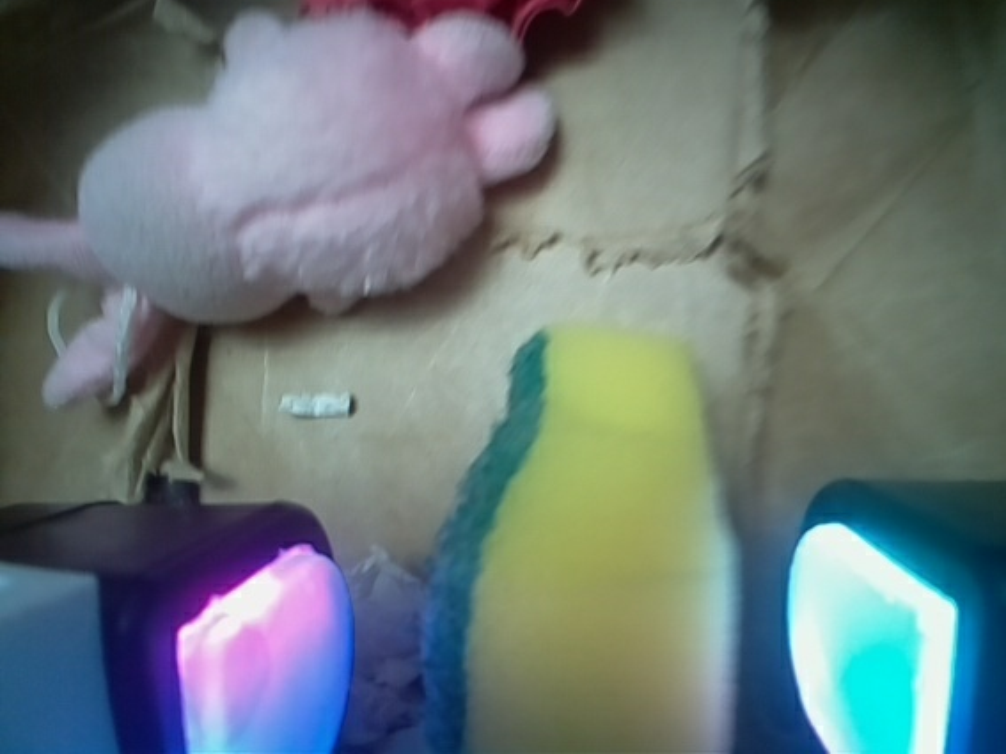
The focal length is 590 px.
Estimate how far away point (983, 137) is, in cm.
9.9
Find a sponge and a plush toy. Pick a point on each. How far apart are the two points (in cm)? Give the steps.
Sponge: at (581, 628), depth ≈ 4.9 cm
Plush toy: at (345, 142), depth ≈ 8.2 cm
Difference in the image plane ≈ 6.1 cm
Depth difference = 8.2 - 4.9 = 3.3 cm
Straight-line distance = sqrt(difference in the image plane^2 + depth difference^2) = sqrt(6.1^2 + 3.3^2) = 6.9 cm
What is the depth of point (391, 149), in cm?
8.4
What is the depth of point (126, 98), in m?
0.128
